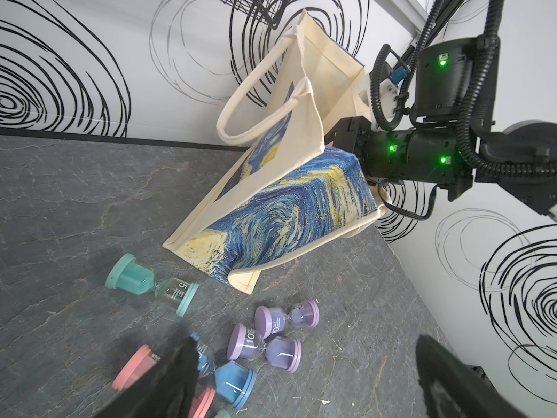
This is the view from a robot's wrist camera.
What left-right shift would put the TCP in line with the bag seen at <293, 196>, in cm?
left by 1.7 centimeters
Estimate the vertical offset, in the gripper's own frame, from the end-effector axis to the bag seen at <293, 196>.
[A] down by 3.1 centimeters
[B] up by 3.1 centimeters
A
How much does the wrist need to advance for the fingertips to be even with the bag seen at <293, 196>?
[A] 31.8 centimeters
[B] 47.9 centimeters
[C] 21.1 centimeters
C
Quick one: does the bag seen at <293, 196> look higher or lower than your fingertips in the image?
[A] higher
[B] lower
A
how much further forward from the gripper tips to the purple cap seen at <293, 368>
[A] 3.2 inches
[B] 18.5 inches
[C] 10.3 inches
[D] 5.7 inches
D
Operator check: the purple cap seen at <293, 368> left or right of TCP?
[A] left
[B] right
A
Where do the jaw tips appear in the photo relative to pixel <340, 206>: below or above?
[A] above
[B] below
B
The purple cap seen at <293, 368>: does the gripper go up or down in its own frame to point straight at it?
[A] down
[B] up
A
